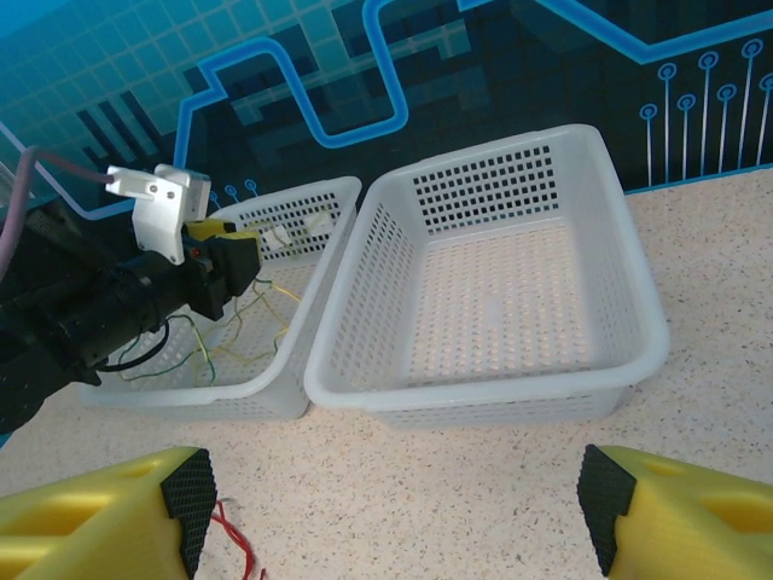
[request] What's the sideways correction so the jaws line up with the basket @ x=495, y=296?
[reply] 11.3 cm to the right
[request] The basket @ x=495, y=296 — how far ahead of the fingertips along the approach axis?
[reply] 39.0 cm
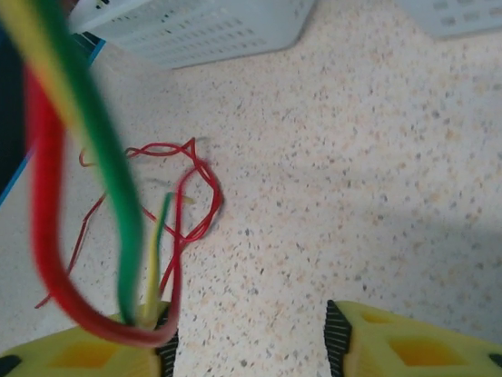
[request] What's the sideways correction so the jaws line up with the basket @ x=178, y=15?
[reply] 5.4 cm to the left
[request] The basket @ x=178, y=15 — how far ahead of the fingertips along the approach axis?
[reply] 23.4 cm
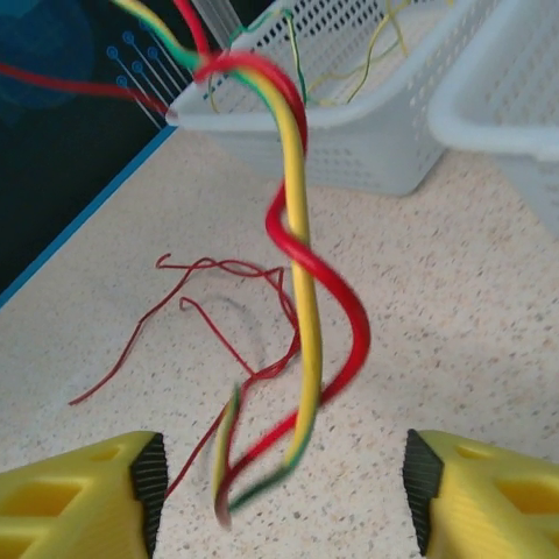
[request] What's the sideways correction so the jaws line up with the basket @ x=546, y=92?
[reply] 14.7 cm to the right
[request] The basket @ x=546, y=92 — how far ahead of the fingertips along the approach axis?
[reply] 20.4 cm
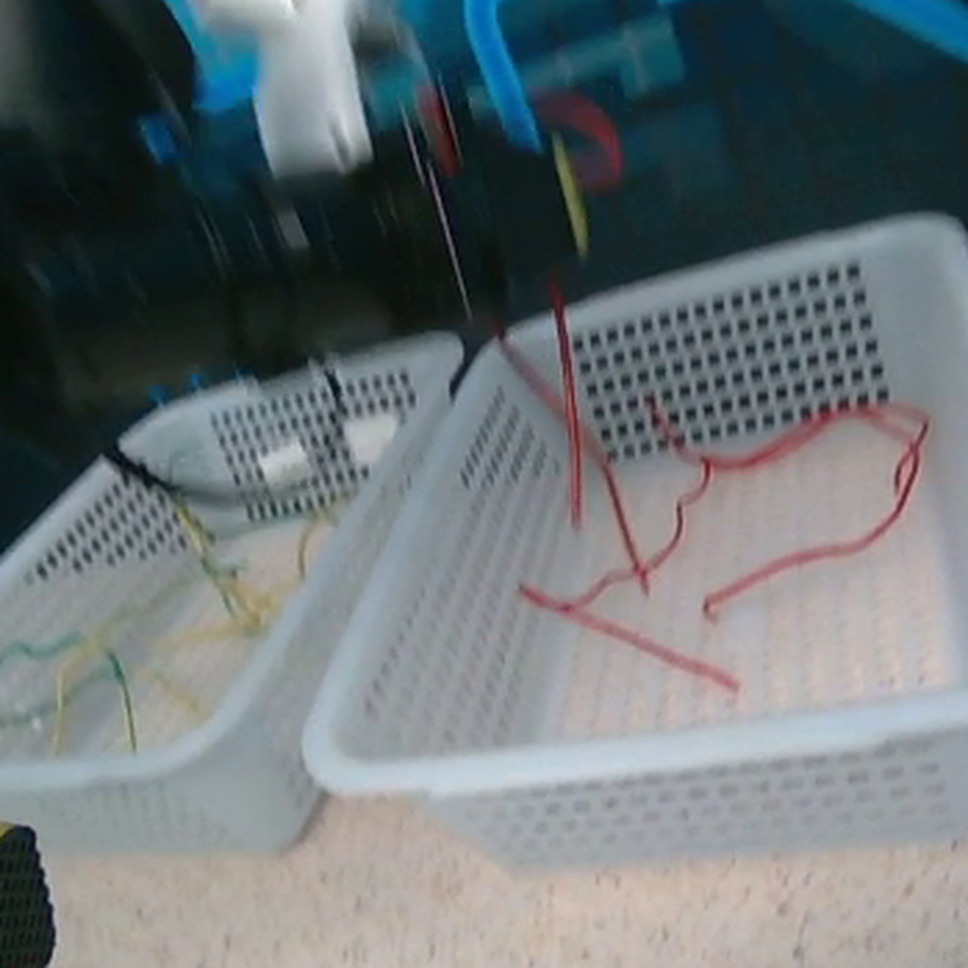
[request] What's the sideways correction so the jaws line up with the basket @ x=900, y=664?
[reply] 15.9 cm to the right
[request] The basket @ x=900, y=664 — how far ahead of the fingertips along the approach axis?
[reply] 29.8 cm
